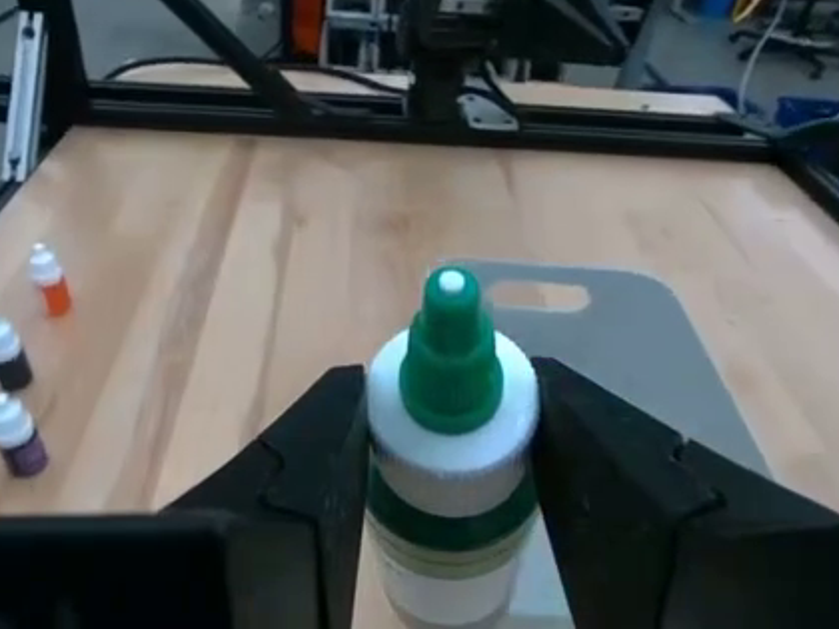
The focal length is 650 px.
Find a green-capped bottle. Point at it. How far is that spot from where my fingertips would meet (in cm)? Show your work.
Where the fingertips would meet: at (447, 383), depth ≈ 10.9 cm
Green-capped bottle: at (450, 372), depth ≈ 8.6 cm
Forward = object depth - fingertip depth = 8.6 - 10.9 = -2.3 cm
Right of the fingertips ≈ -0.2 cm
Down from the fingertips ≈ -0.5 cm
Total distance = sqrt(forward^2 + right^2 + down^2) = sqrt((-2.3)^2 + (-0.2)^2 + (-0.5)^2) = 2.4 cm
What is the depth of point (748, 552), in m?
0.05
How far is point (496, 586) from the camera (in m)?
0.12
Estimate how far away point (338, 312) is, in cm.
43.9
